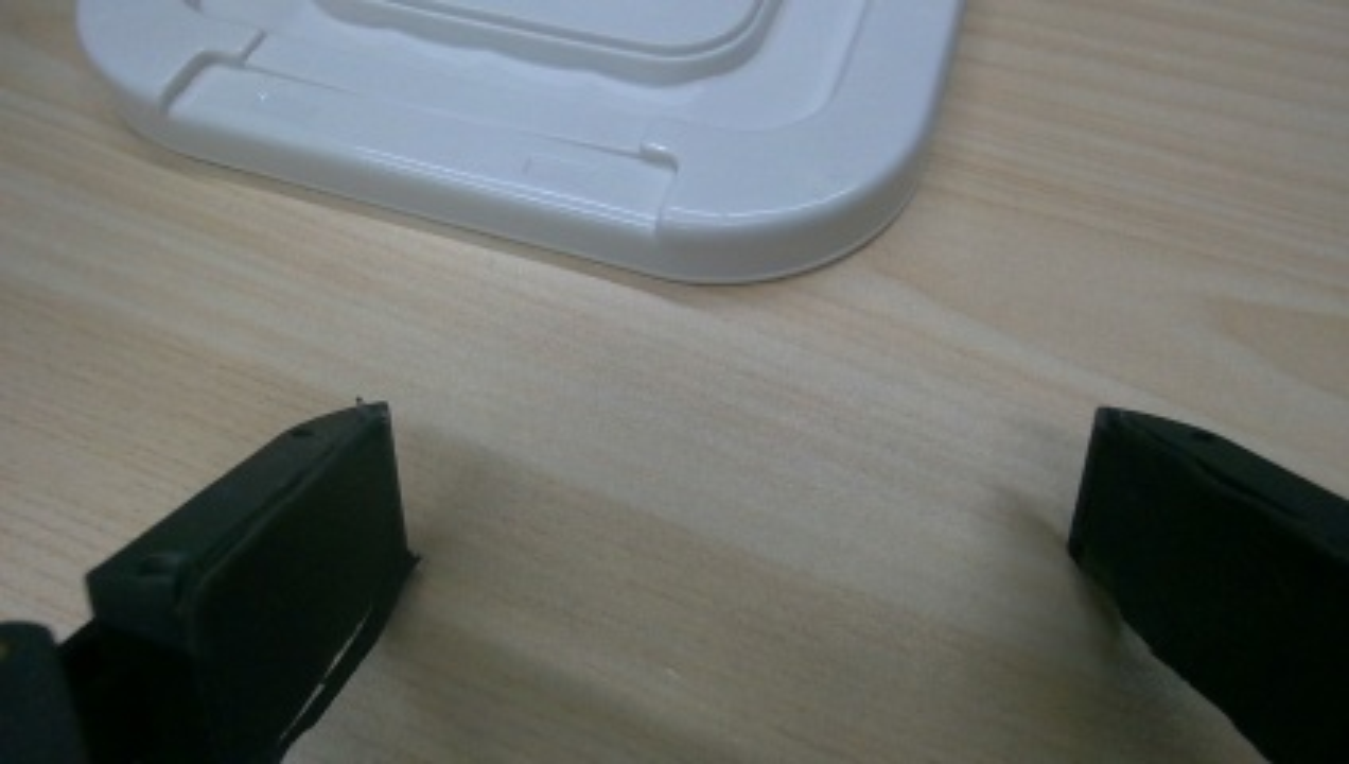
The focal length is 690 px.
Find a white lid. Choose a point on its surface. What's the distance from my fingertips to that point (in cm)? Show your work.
Where the fingertips would meet: at (727, 421), depth ~ 11.2 cm
White lid: at (682, 138), depth ~ 11.6 cm
Forward = object depth - fingertip depth = 11.6 - 11.2 = 0.4 cm
Right of the fingertips ~ -0.7 cm
Down from the fingertips ~ -4.7 cm
Total distance = sqrt(forward**2 + right**2 + down**2) = sqrt(0.4**2 + (-0.7)**2 + (-4.7)**2) = 4.8 cm
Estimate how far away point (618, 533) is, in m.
0.098
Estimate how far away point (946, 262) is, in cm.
11.9
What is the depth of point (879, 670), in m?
0.090
